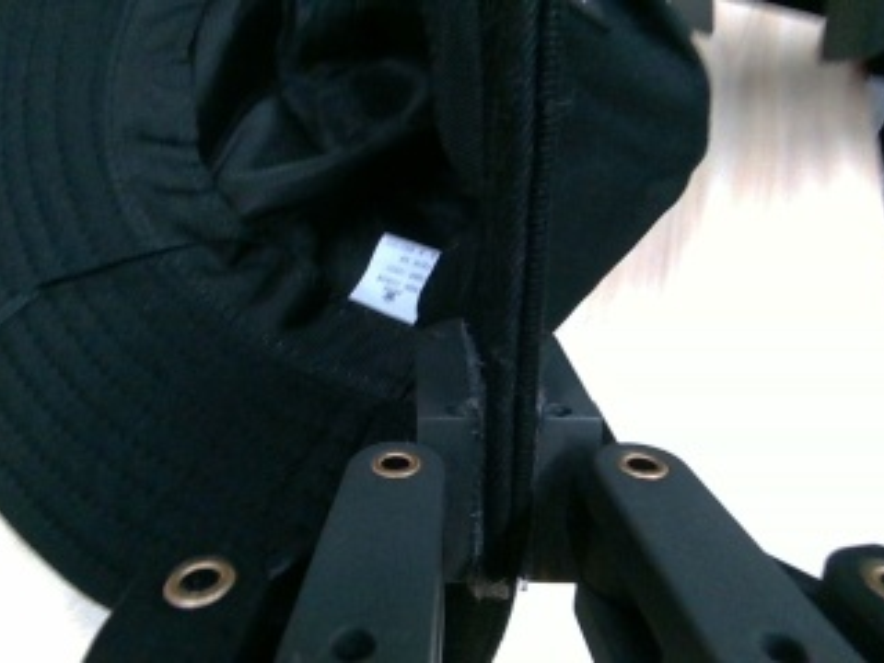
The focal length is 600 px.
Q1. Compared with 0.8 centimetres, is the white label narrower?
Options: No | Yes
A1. No

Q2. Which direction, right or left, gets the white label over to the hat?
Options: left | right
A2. left

